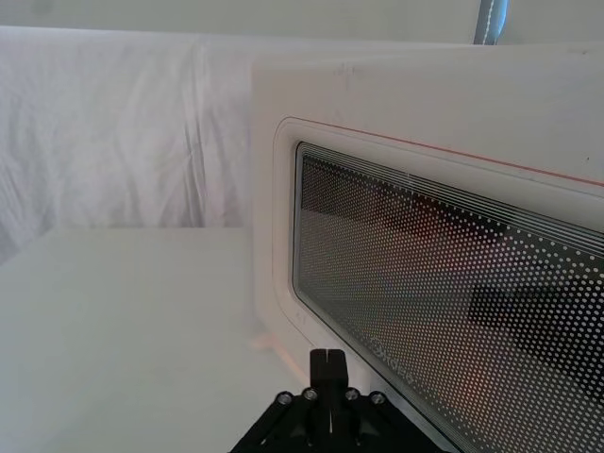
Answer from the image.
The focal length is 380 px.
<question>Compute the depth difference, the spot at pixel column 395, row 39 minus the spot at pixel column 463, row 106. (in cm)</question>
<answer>That's about 68.6 centimeters.</answer>
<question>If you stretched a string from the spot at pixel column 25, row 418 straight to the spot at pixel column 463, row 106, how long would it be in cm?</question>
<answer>It's about 37.0 centimeters.</answer>
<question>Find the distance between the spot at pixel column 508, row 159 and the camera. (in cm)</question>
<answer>Depth: 13.3 centimeters.</answer>
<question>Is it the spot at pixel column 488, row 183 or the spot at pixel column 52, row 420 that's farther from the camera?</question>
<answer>The spot at pixel column 52, row 420 is deeper.</answer>
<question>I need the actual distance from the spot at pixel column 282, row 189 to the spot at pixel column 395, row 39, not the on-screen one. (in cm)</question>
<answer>Around 72.2 centimeters.</answer>
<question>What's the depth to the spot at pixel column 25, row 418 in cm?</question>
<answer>28.8 centimeters.</answer>
